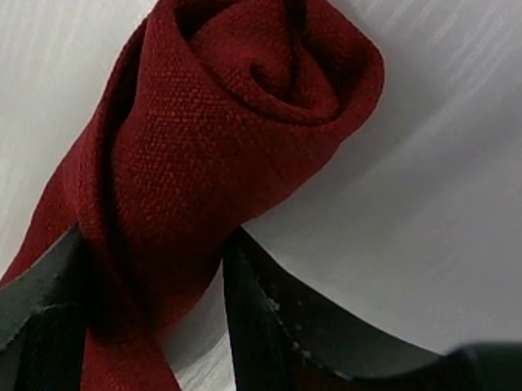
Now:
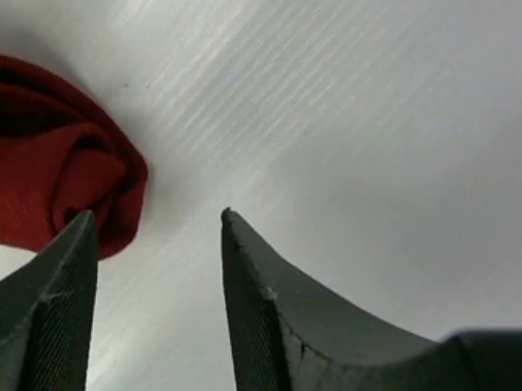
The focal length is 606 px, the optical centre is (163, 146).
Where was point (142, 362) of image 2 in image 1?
out of view
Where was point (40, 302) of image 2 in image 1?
on the gripper
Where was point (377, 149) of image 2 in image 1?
out of view
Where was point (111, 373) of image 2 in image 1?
out of view
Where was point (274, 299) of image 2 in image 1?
on the gripper
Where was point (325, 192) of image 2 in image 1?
out of view
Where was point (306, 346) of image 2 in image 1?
on the gripper
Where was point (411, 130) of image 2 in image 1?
out of view
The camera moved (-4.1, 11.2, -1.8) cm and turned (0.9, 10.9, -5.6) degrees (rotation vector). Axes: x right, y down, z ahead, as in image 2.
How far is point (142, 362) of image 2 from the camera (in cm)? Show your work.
In image 1: out of view, so can't triangulate
Depth ≈ 23.4 cm
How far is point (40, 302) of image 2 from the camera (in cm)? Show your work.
In image 1: it moves with the camera, so can't triangulate
Depth ≈ 9.3 cm
